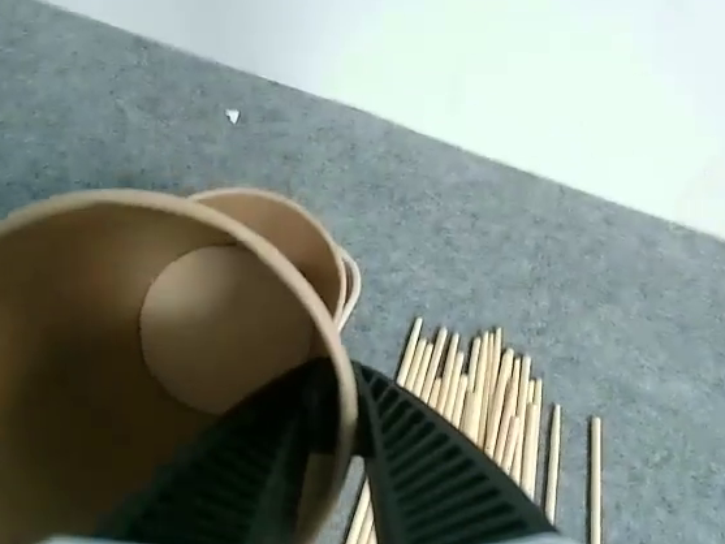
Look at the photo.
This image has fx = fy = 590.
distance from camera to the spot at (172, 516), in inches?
Around 3.3 in.
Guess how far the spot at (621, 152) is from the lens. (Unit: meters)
The depth is 0.440 m.
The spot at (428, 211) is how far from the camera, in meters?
Depth: 0.438 m.
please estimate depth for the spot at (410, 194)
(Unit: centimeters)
Maybe 44.2 cm.
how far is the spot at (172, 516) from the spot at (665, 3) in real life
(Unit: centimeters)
That's roughly 37.7 cm.
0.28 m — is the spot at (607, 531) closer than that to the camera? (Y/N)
N
